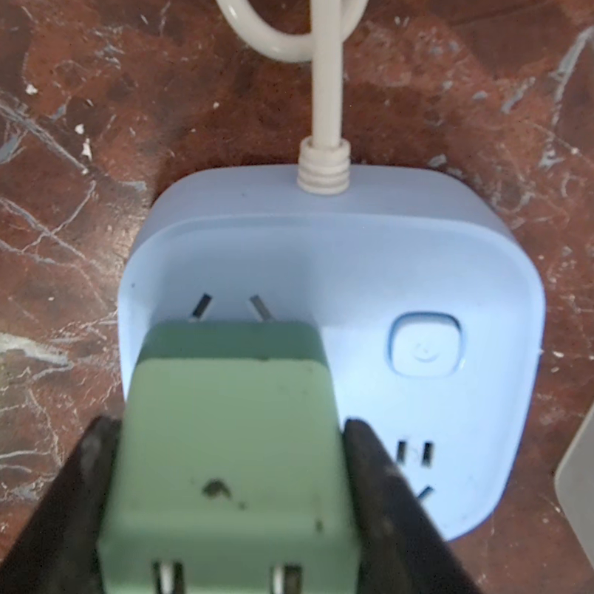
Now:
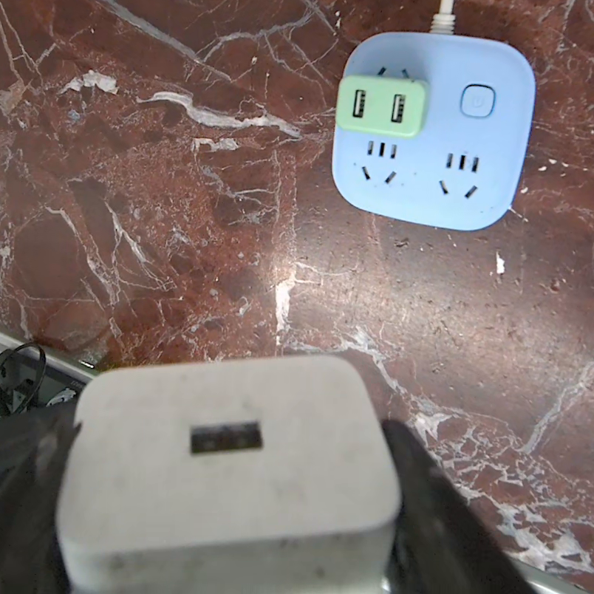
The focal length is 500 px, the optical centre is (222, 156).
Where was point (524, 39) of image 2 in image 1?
[476, 148]
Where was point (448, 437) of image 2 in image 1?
out of view
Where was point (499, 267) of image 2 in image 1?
hidden
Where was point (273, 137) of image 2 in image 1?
[19, 368]
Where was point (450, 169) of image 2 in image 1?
hidden
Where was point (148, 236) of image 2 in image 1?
out of view
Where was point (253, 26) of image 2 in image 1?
out of view
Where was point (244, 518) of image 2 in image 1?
out of view
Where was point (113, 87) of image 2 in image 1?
out of view
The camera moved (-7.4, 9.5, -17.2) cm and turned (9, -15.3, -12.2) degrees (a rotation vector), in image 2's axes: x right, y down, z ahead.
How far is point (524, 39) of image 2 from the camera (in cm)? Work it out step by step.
In image 1: (476, 148)
Lens distortion: small, but non-square pixels can throw off triangulation
Depth by eye ≈ 27.6 cm
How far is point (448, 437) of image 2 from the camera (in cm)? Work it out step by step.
In image 1: out of view, so can't triangulate
Depth by eye ≈ 32.9 cm
